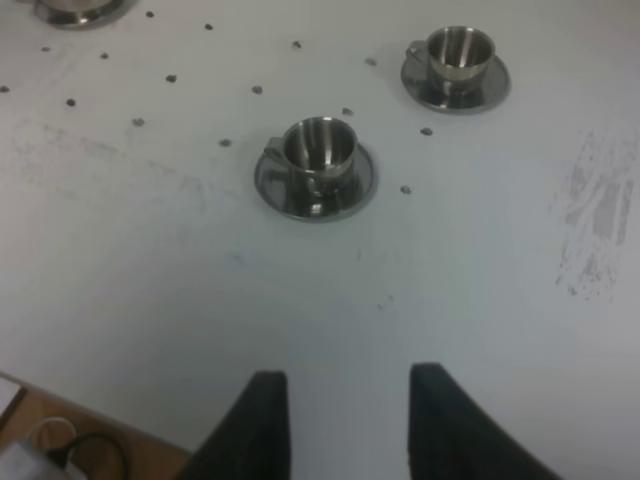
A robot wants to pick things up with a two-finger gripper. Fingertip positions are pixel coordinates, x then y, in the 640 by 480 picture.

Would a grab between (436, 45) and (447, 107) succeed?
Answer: Yes

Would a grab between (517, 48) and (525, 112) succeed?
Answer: No

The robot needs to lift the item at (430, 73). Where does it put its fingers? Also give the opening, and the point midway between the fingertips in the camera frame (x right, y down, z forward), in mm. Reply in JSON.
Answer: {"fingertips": [[400, 74], [497, 63]], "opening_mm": 87, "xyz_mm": [117, -156, 538]}

